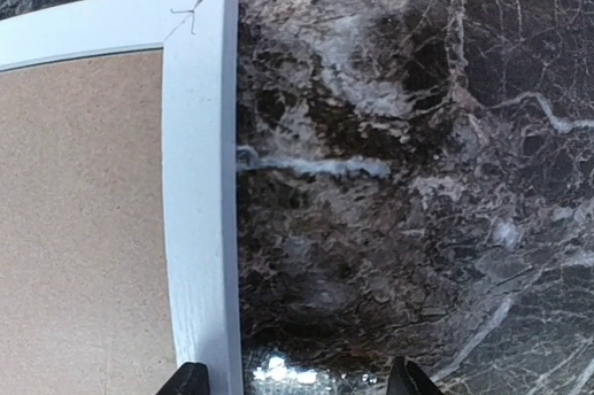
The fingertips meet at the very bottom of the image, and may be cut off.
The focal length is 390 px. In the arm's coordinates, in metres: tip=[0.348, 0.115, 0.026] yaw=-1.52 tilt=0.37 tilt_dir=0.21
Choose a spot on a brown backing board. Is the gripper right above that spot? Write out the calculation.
Brown backing board: at (56, 333)
Where the gripper would land: (302, 354)
Offset right in the image ≈ -0.083 m
Offset up in the image ≈ -0.001 m
Image right, in the arm's axes = (cos(yaw), sin(yaw)) = (cos(-1.52), sin(-1.52)) = (0.051, -0.999)
Image up, in the arm's axes = (-sin(yaw), cos(yaw)) = (0.999, 0.051)
Move = offset right × image right + offset up × image up = -0.083 × (0.051, -0.999) + (-0.001) × (0.999, 0.051) = (-0.005, 0.083) m
New position = tip + move = (0.348, 0.115) + (-0.005, 0.083) = (0.343, 0.198) m
Length of the move = √((-0.005)² + 0.083²) = 0.083 m
Lined up (within 0.02 m)? 0.083 ≥ 0.02, so no
